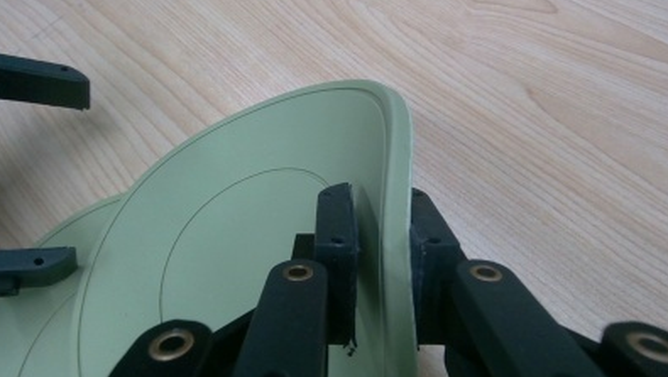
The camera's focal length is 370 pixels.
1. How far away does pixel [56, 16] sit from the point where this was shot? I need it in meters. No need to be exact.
Around 0.27 meters.
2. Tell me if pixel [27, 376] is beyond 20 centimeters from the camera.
no
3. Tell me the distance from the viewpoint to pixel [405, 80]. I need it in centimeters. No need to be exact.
Somewhere near 18 centimeters.
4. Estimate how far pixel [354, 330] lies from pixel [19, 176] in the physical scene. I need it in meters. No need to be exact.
Around 0.23 meters.
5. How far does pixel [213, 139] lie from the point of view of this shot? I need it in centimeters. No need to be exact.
I'd say 17 centimeters.
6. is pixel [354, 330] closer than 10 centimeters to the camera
yes
